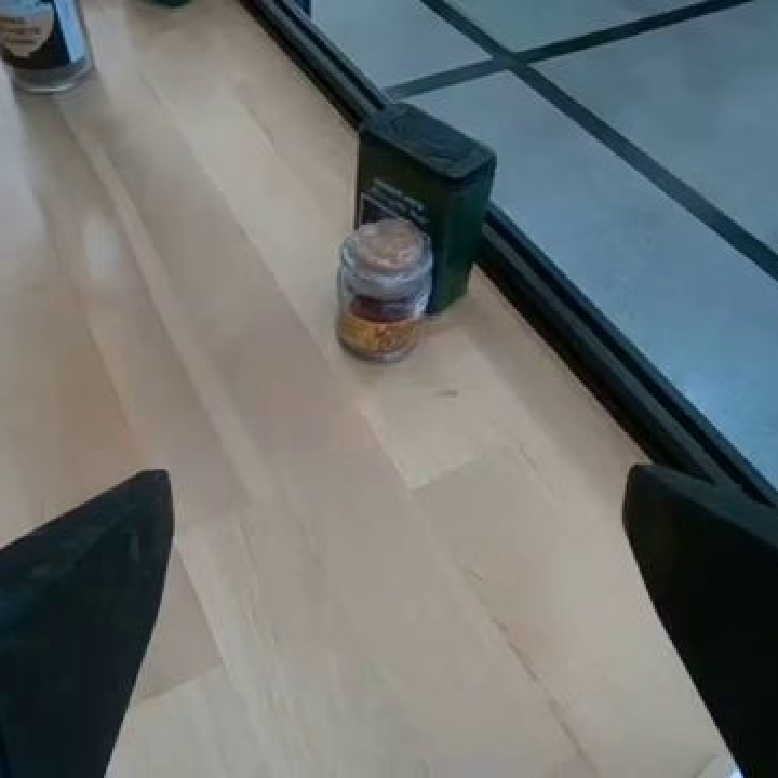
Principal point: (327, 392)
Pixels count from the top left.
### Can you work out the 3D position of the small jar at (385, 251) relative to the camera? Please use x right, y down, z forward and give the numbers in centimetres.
[2.6, -5.7, 29.2]

